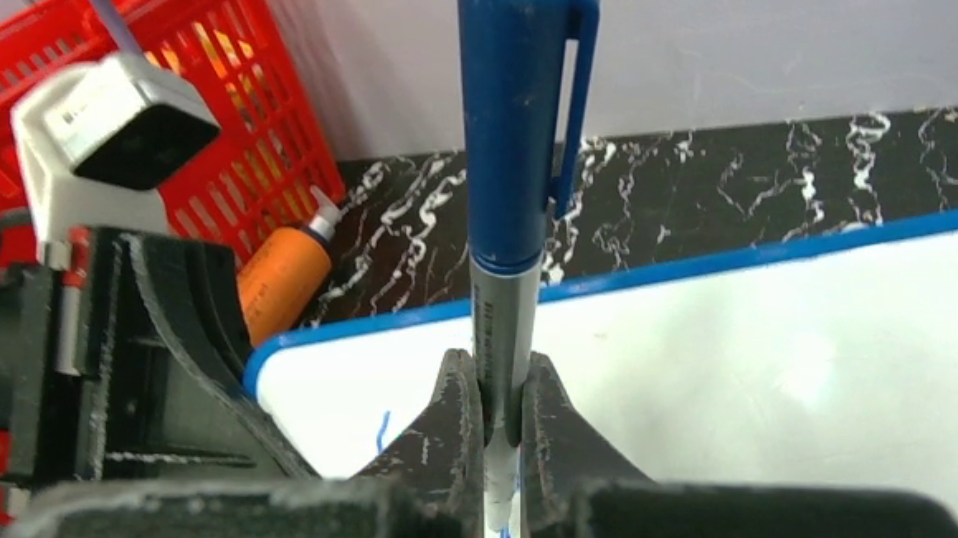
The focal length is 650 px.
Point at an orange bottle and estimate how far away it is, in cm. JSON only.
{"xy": [284, 273], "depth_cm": 50.6}
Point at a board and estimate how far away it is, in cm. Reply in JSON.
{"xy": [861, 357], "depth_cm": 17.9}
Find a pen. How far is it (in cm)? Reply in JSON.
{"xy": [527, 2], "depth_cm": 6.0}
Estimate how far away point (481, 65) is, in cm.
6.6
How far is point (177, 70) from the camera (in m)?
0.47
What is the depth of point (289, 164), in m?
0.58
